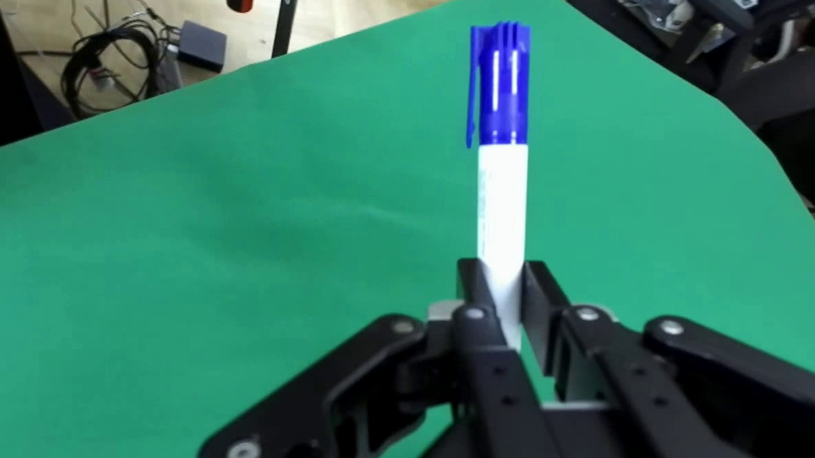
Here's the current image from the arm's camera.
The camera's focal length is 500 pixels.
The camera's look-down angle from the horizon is 55 deg.
